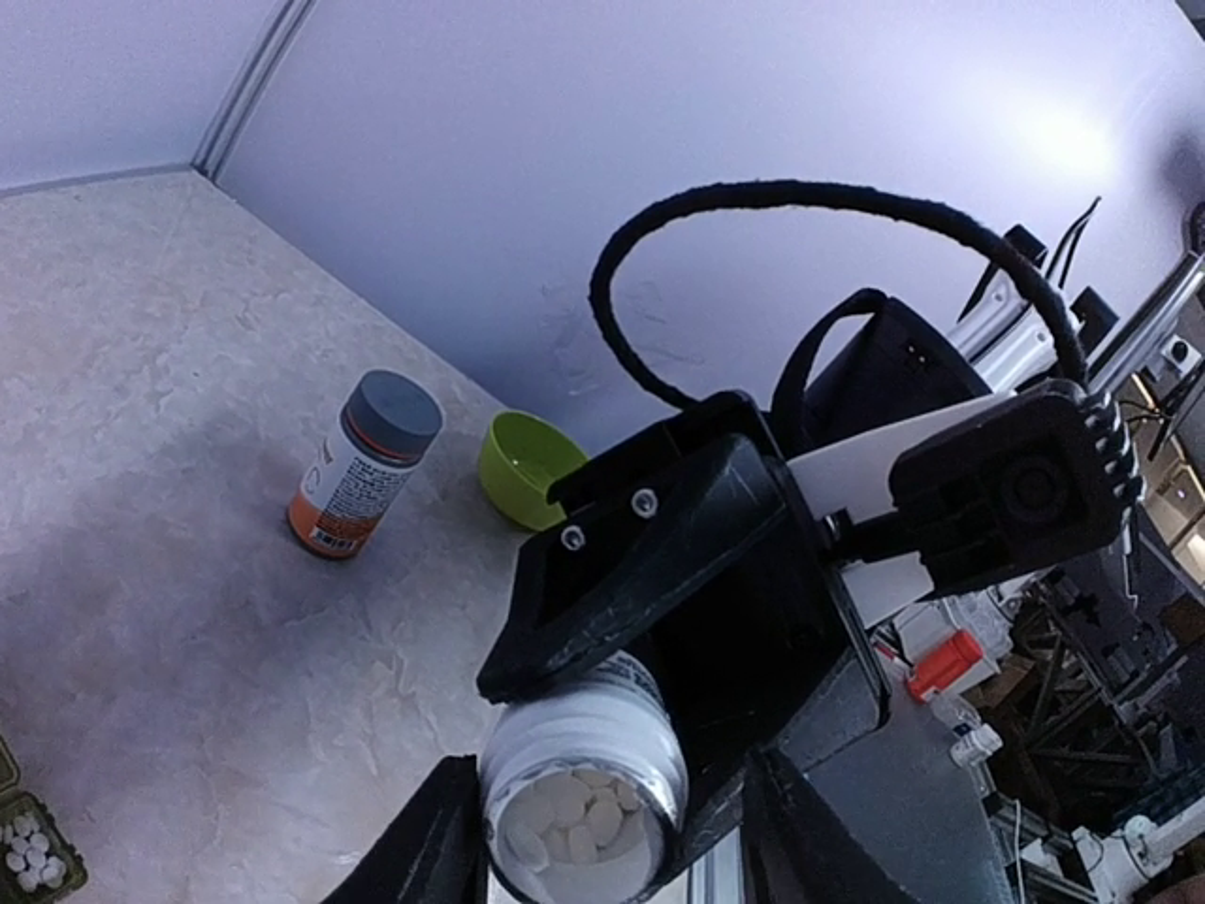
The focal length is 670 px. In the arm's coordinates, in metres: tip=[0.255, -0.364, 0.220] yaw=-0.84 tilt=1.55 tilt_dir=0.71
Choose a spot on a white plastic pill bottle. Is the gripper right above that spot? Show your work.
White plastic pill bottle: pixel (584, 767)
Going straight down, the gripper lands at: (613, 782)
Offset right in the image ≈ -0.014 m
Offset up in the image ≈ -0.009 m (measured parallel to the ground, though from here the point appears above the landing spot)
Image right, in the arm's axes = (cos(yaw), sin(yaw)) = (cos(-0.84), sin(-0.84)) = (0.667, -0.745)
Image up, in the arm's axes = (-sin(yaw), cos(yaw)) = (0.745, 0.667)
Move = offset right × image right + offset up × image up = -0.014 × (0.667, -0.745) + (-0.009) × (0.745, 0.667) = (-0.016, 0.004) m
Goal = tip + move = (0.255, -0.364) + (-0.016, 0.004) = (0.239, -0.360) m
Distance to move = √((-0.016)² + 0.004²) = 0.016 m
Lined up (within 0.02 m)? 0.016 < 0.02, so yes
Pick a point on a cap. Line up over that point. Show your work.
Cap: pixel (396, 415)
Going straight down, the gripper lands at: (613, 782)
Offset right in the image ≈ -0.059 m
Offset up in the image ≈ 0.244 m
Image right, in the arm's axes = (cos(yaw), sin(yaw)) = (cos(-0.84), sin(-0.84)) = (0.667, -0.745)
Image up, in the arm's axes = (-sin(yaw), cos(yaw)) = (0.745, 0.667)
Move = offset right × image right + offset up × image up = -0.059 × (0.667, -0.745) + 0.244 × (0.745, 0.667) = (0.142, 0.207) m
Goal = tip + move = (0.255, -0.364) + (0.142, 0.207) = (0.397, -0.157) m
Distance to move = √(0.142² + 0.207²) = 0.251 m
Lined up to begin with (within 0.02 m)? 0.251 ≥ 0.02, so no
